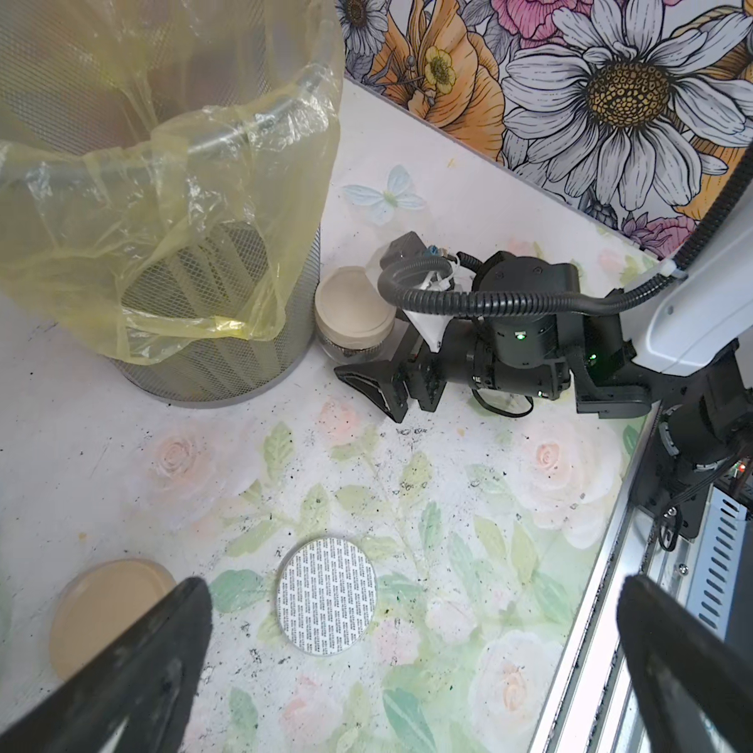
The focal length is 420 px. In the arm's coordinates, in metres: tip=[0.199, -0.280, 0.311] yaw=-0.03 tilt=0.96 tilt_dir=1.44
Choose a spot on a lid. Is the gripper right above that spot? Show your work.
Lid: pixel (109, 597)
Where the gripper would land: (370, 604)
Error right in the image ≈ -0.197 m
Error up in the image ≈ 0.004 m
Image right, in the arm's axes = (cos(yaw), sin(yaw)) = (cos(-0.03), sin(-0.03)) = (1.000, -0.030)
Image up, in the arm's axes = (-sin(yaw), cos(yaw)) = (0.030, 1.000)
Move = error right × image right + error up × image up = -0.197 × (1.000, -0.030) + 0.004 × (0.030, 1.000) = (-0.197, 0.010) m
New position = tip + move = (0.199, -0.280) + (-0.197, 0.010) = (0.002, -0.270) m
Distance to move = √((-0.197)² + 0.010²) = 0.197 m
Lined up (within 0.02 m)? 0.197 ≥ 0.02, so no
